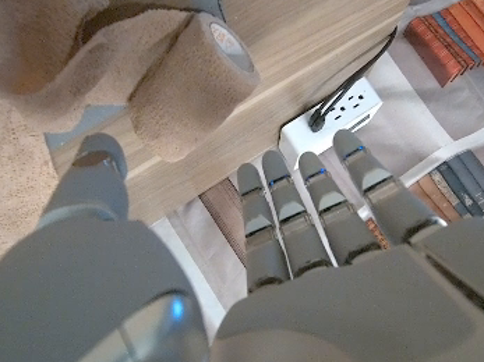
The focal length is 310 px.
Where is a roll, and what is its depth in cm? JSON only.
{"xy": [204, 78], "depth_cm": 16.9}
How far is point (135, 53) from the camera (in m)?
0.177
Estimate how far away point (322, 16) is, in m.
0.254
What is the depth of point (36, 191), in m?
0.221
